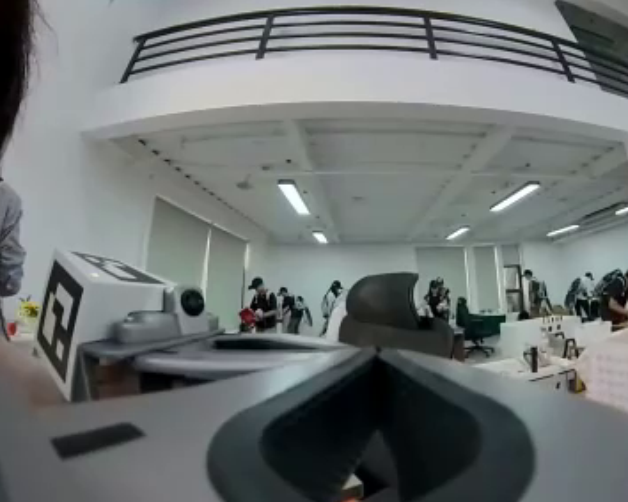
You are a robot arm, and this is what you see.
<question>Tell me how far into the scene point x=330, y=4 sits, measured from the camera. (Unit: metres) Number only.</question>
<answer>2.223</answer>
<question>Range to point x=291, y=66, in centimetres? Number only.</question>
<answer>192.1</answer>
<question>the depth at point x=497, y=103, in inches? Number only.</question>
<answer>62.1</answer>
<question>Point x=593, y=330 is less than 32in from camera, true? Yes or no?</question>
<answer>no</answer>
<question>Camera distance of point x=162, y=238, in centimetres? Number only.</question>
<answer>387.1</answer>
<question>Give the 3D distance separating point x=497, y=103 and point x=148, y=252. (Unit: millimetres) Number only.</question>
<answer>4364</answer>
